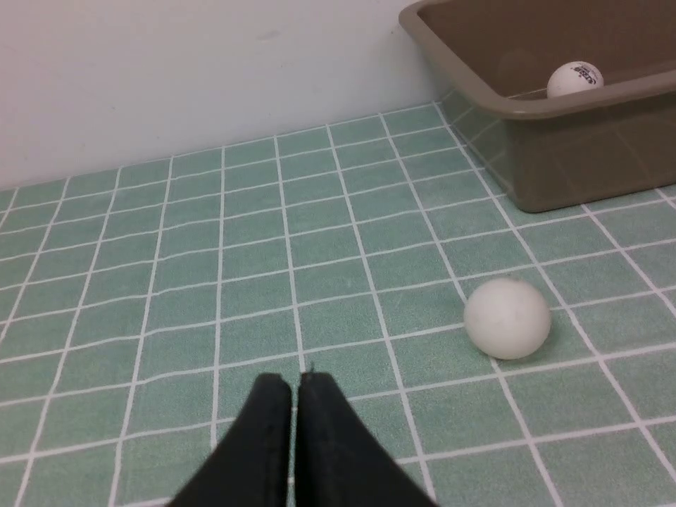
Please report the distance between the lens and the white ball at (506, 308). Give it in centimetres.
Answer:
Maybe 30.4 cm.
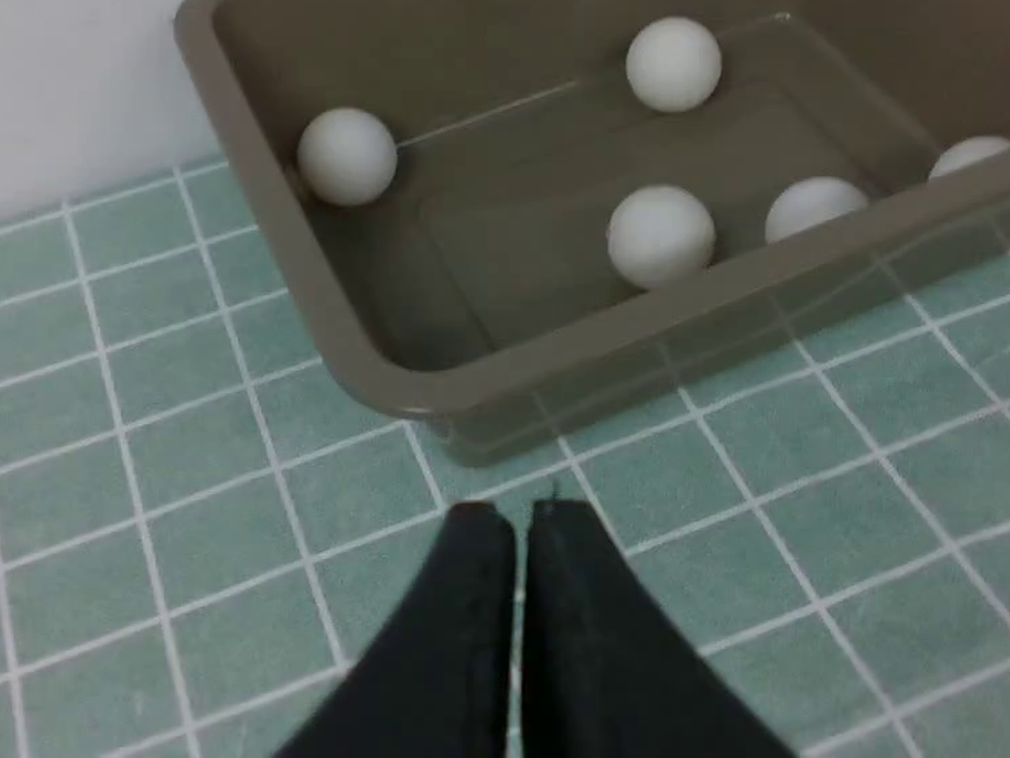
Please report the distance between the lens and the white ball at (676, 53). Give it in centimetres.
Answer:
Maybe 48.2 cm.
